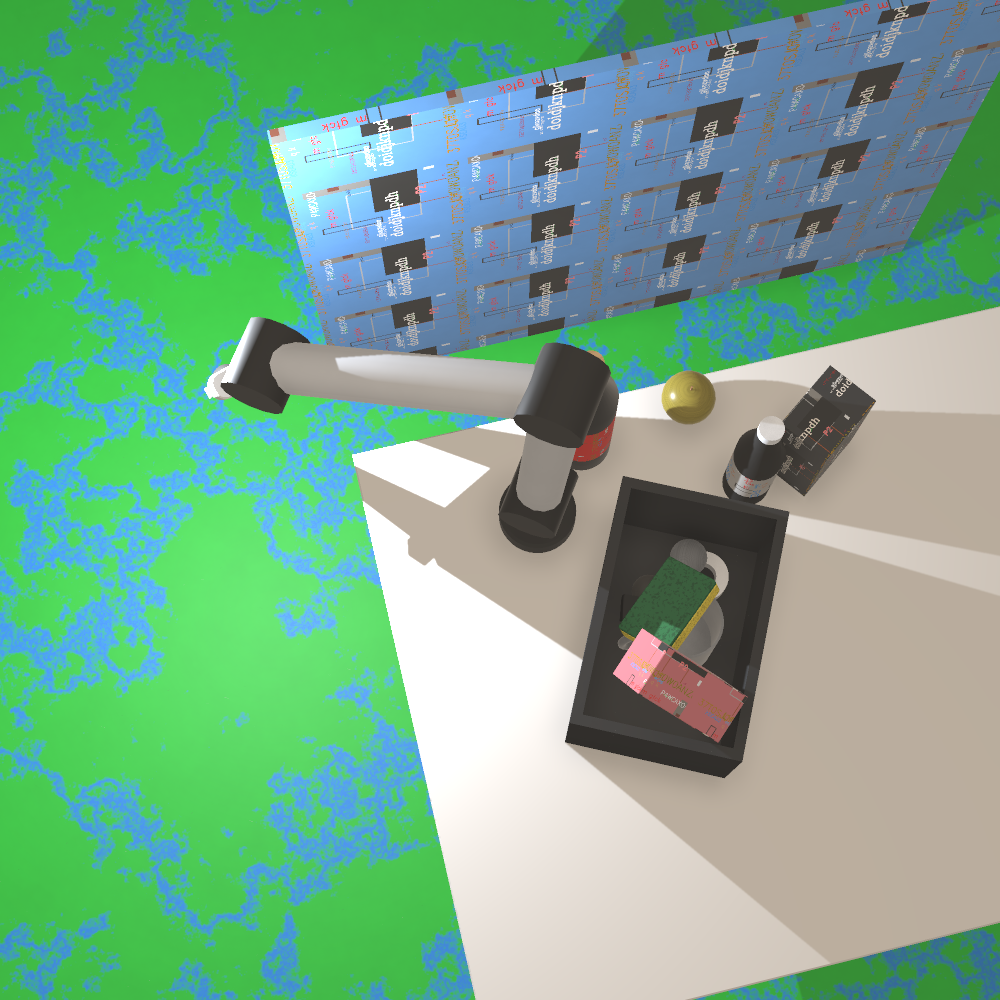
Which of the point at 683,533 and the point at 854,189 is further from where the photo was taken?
the point at 854,189

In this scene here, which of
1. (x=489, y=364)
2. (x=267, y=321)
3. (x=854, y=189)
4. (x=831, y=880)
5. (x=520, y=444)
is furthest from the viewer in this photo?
(x=854, y=189)

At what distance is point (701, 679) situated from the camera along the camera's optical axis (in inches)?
77.13

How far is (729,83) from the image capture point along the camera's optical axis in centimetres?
228.6

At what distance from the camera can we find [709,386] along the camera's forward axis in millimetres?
2226

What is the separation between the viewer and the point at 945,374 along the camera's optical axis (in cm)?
228.6

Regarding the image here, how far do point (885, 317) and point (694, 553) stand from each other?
103.8 cm

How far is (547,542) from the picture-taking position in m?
2.193

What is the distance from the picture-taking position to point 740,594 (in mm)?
2207

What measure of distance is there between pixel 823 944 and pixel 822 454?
1.920ft

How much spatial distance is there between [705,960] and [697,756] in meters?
0.263

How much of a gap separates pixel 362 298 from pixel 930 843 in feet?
3.835

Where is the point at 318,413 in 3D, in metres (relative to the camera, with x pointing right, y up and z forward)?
(-0.308, 0.147, 2.978)

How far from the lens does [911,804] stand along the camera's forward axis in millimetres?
2140

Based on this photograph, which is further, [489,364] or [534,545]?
[534,545]

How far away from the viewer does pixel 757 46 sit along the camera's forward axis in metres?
2.207

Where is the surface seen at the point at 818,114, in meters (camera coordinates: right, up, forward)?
(0.443, 0.536, 2.440)
